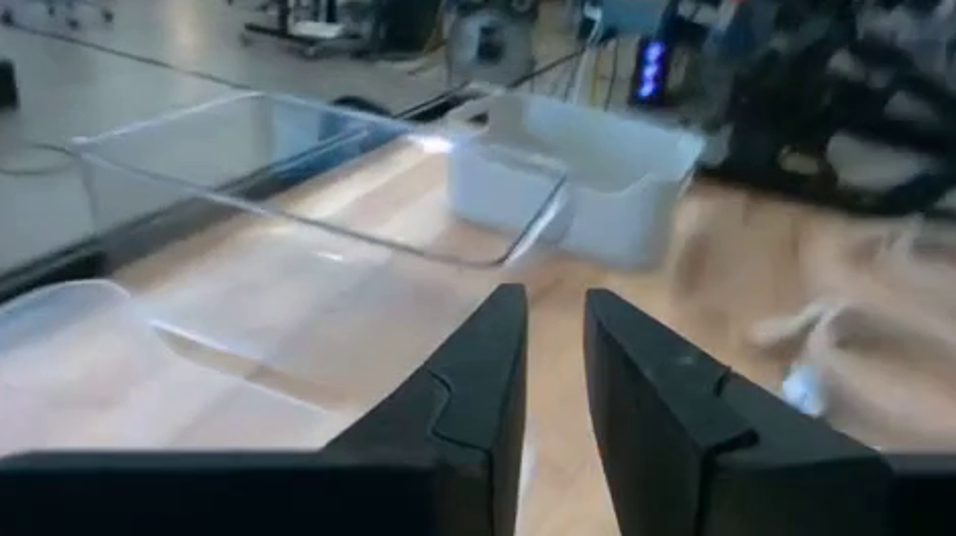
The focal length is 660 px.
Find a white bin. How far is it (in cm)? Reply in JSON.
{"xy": [626, 159], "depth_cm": 51.6}
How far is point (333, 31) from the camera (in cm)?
350.1
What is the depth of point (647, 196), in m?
0.43
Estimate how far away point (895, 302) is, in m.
0.39
